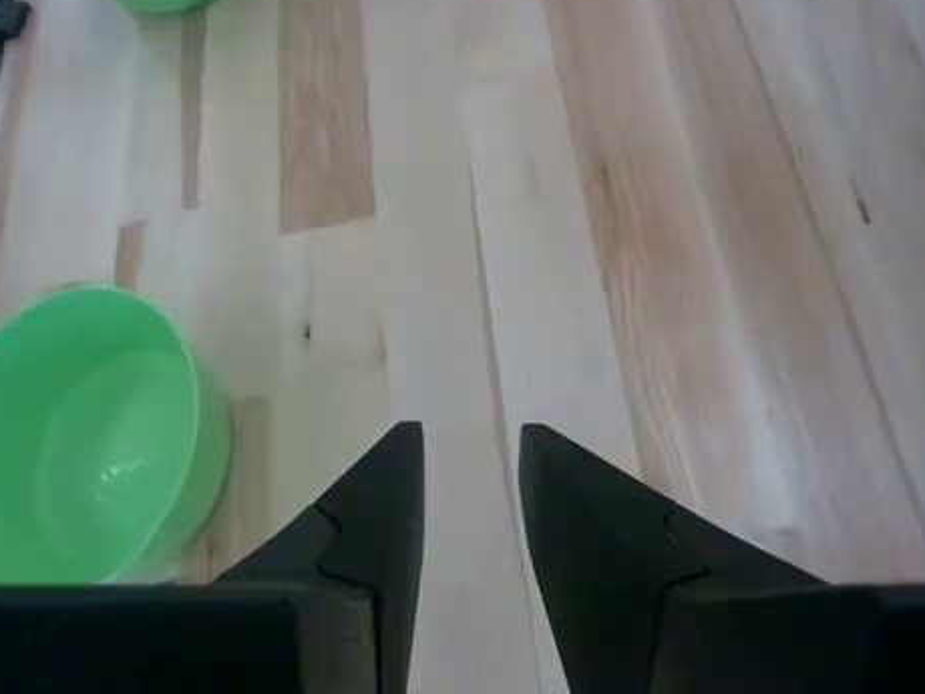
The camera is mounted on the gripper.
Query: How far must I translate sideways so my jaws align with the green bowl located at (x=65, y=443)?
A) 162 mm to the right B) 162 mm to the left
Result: B)
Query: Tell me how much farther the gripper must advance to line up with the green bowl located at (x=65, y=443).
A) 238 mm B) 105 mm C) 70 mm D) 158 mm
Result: D)
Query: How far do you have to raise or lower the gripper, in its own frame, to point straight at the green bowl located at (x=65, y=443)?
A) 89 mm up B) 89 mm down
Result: B)
